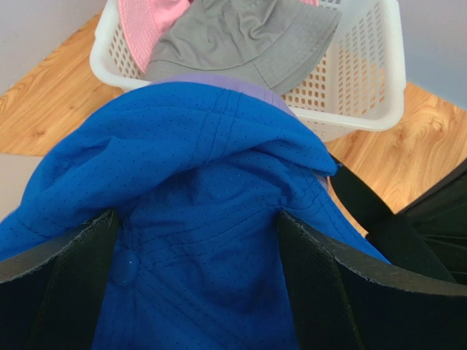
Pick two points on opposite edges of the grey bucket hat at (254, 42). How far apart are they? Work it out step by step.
Actual span: about 22.9 cm
Endpoints: (164, 34), (325, 50)
Span in pixels = sqrt((325 - 164)^2 + (50 - 34)^2) = 162 px
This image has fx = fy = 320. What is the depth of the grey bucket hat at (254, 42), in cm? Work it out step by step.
Depth = focal length * actual span / span in pixels = 320 * 22.9 / 162 = 45.2 cm
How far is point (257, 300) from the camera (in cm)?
13.8
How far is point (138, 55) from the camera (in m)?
0.42
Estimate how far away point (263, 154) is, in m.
0.14
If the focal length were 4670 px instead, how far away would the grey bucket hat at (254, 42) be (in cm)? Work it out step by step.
Depth = focal length * actual span / span in pixels = 4670 * 22.9 / 162 = 660.1 cm
